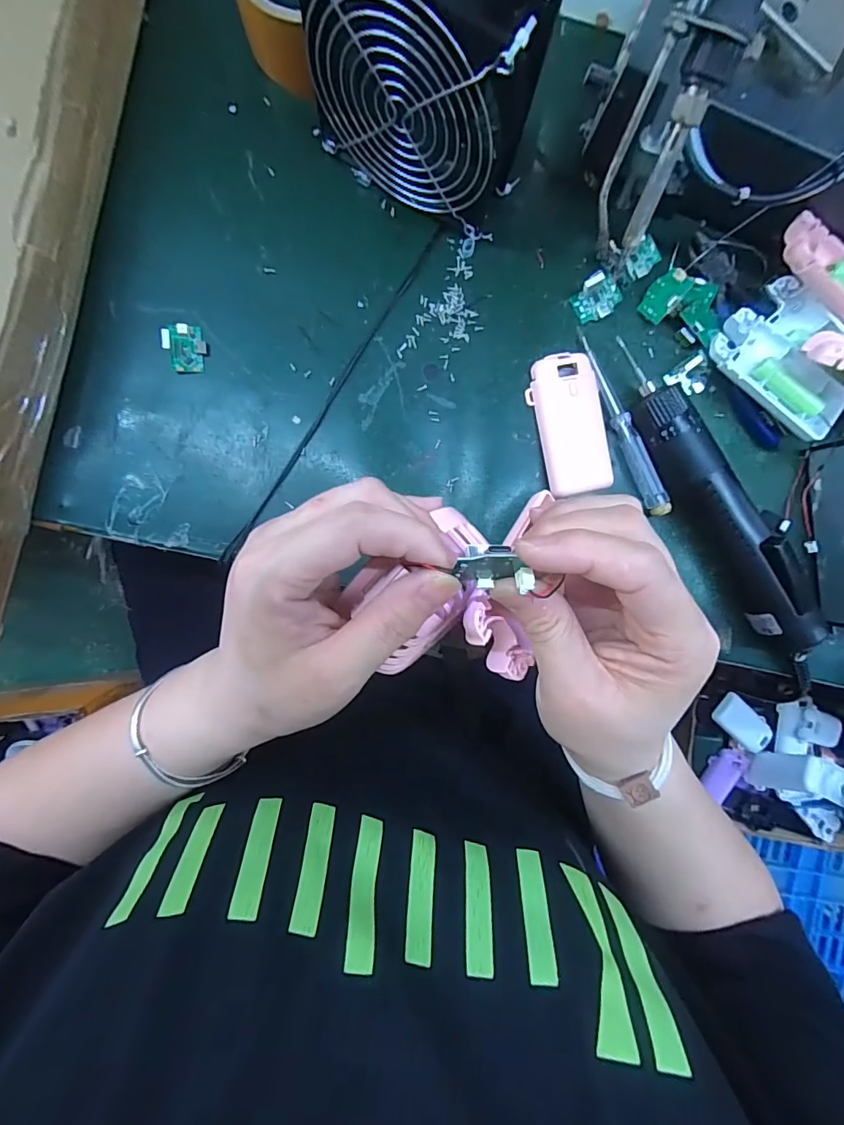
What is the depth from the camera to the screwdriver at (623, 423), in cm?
32.3
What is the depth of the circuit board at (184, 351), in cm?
31.0
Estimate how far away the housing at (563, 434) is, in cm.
31.9
